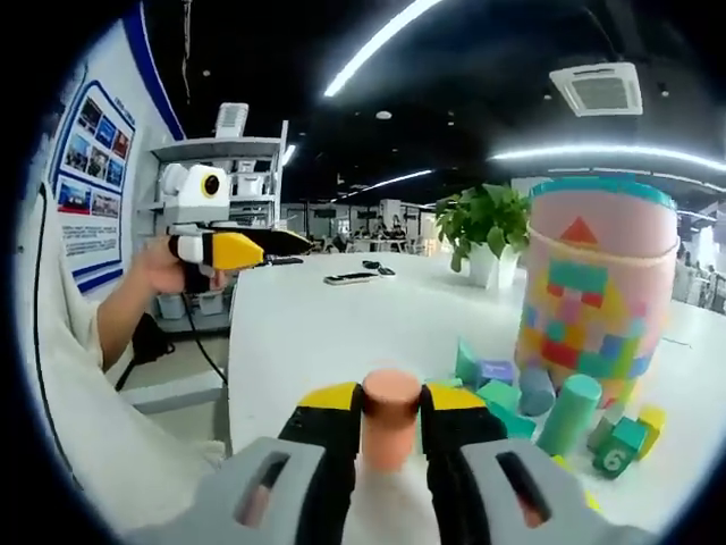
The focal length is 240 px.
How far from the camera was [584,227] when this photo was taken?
0.454 feet

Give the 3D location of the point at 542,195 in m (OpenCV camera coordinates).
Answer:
(0.157, -0.080, 0.184)

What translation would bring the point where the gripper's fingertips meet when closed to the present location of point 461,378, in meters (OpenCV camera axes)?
(0.066, 0.043, 0.082)

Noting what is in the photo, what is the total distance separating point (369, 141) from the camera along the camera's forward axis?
3.76 meters

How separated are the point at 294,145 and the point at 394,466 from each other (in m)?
4.75

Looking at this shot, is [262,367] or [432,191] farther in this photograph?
[432,191]

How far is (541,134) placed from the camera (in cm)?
247.1

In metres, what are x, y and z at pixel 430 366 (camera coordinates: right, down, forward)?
(0.054, 0.097, 0.248)

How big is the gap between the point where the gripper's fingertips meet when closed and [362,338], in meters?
0.20

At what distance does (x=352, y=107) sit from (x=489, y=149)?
2.48m

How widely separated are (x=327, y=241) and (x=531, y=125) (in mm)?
5585

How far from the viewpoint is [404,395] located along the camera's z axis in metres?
0.10

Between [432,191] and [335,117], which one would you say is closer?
[335,117]

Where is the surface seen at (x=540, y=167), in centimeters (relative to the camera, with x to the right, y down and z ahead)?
(331.0, -230.9, 377.8)

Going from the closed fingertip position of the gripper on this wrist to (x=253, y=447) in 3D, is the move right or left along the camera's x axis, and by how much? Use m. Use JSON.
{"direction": "left", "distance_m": 0.048}

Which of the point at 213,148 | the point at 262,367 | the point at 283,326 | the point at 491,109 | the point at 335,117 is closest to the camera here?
the point at 262,367

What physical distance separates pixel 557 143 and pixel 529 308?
406.7 cm

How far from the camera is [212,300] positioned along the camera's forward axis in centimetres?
195.9

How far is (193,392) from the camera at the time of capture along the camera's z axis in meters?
0.24

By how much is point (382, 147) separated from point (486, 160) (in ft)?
6.69

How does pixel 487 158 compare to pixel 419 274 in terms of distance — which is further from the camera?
pixel 487 158

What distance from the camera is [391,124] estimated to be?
3.14 meters

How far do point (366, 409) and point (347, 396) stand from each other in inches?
0.91

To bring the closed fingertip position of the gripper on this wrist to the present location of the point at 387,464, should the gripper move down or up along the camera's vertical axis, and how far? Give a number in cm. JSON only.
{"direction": "down", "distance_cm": 5.8}

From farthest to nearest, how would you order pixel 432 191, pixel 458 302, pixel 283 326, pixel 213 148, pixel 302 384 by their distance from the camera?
pixel 432 191, pixel 213 148, pixel 458 302, pixel 283 326, pixel 302 384

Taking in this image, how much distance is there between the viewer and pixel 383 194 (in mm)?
6047

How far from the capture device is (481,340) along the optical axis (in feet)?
1.02
